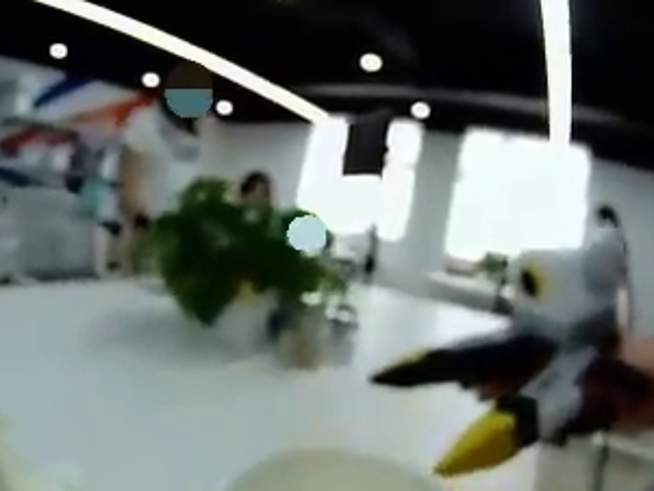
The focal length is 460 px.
The range from the camera to the potted plant at [233, 259] is 0.75 meters.
The potted plant at [233, 259] and the point at [576, 207] are 5.08 meters apart.
For the point at [222, 133] versus the point at [359, 213], the deeper object is the point at [222, 133].
Looking at the point at [257, 346] and the point at [496, 198], the camera sits closer to the point at [257, 346].
